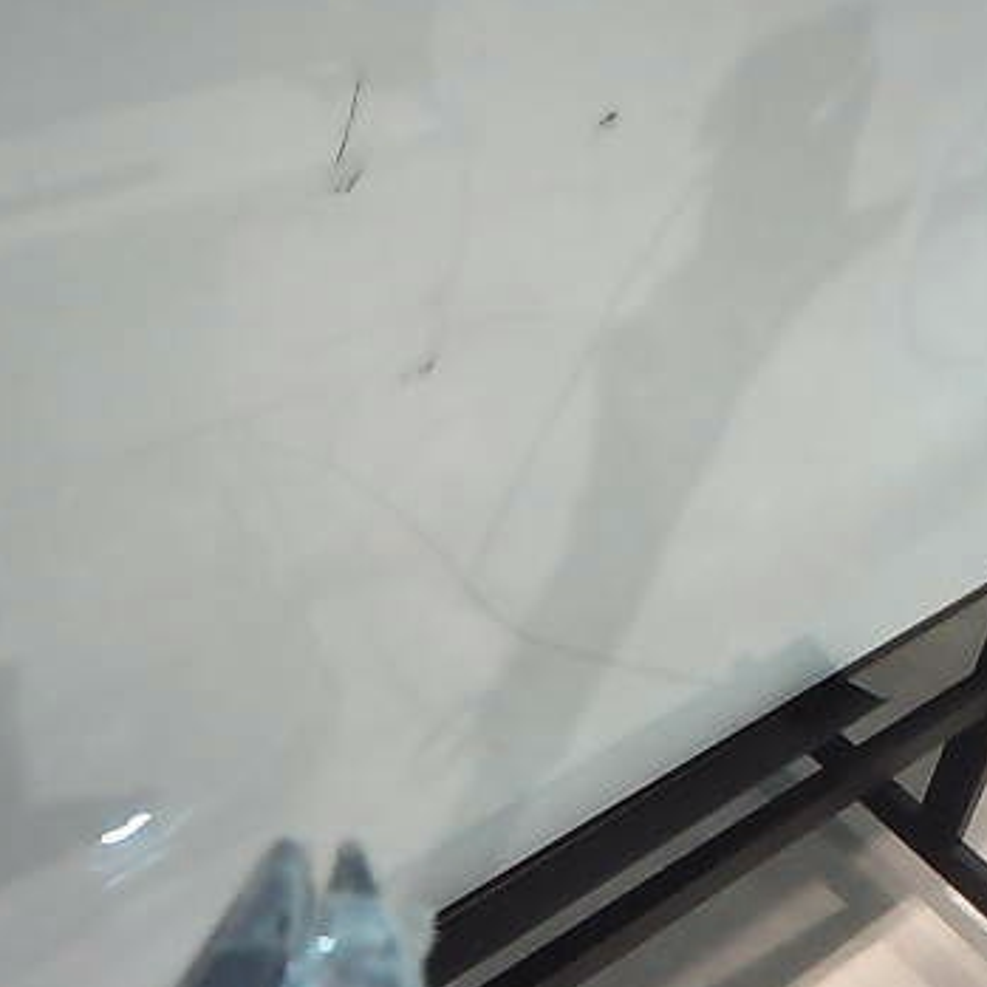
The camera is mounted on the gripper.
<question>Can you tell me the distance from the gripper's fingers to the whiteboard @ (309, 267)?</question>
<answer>36.4 centimeters</answer>
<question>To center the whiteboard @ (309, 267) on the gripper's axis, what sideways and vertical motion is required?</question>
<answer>left by 4.1 centimeters / down by 10.5 centimeters</answer>
